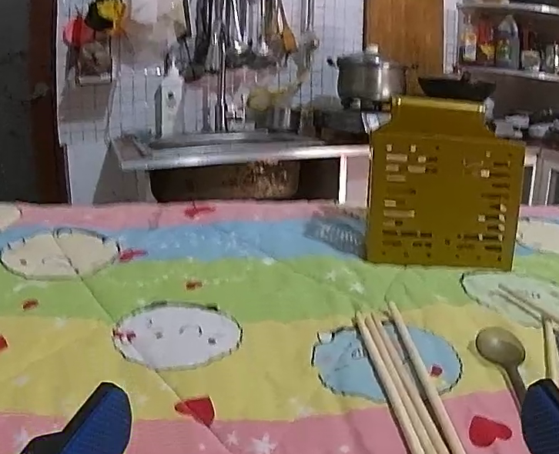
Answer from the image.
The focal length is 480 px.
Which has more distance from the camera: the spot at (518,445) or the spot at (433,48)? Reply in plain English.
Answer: Checking the spot at (433,48) against the spot at (518,445), the farther from the camera turns out to be the spot at (433,48).
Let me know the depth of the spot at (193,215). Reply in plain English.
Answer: The spot at (193,215) lies at roughly 0.59m from the camera.
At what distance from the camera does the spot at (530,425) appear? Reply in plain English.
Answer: In camera coordinates, the spot at (530,425) has a depth of 0.09m.
